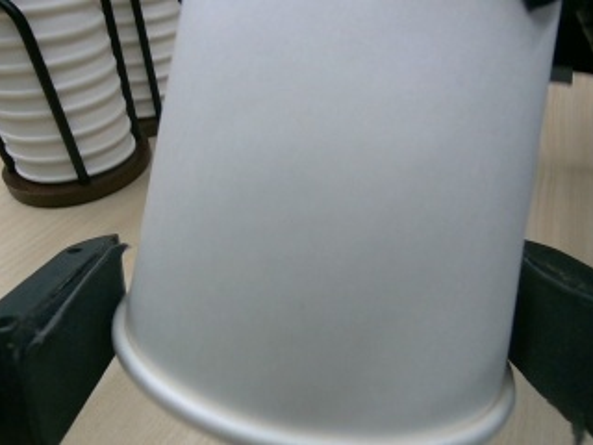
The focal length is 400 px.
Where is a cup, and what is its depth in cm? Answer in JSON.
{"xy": [341, 186], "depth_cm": 5.6}
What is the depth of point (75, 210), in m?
0.261
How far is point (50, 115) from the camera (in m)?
0.228
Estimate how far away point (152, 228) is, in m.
0.072
